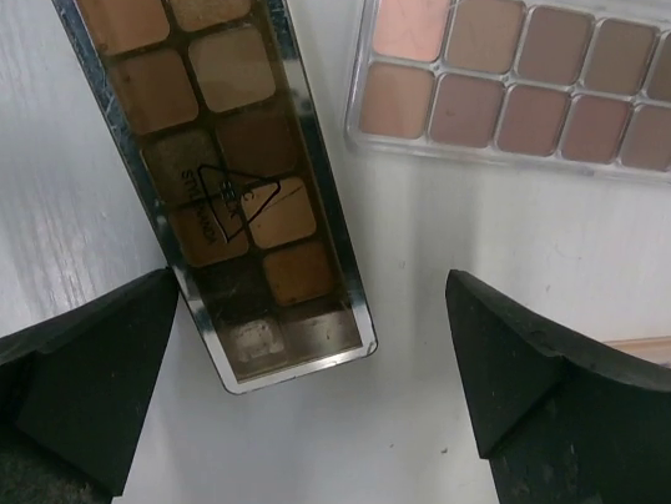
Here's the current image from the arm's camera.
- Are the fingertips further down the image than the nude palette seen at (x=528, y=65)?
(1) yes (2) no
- (1) yes
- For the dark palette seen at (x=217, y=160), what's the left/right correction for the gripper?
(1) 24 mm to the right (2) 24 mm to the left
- (2) 24 mm to the left
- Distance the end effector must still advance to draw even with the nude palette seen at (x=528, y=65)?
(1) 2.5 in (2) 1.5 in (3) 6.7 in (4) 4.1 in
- (2) 1.5 in
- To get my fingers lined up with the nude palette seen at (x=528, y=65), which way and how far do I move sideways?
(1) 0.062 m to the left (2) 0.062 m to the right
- (2) 0.062 m to the right
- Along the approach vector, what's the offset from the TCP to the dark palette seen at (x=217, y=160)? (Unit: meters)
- 0.016 m
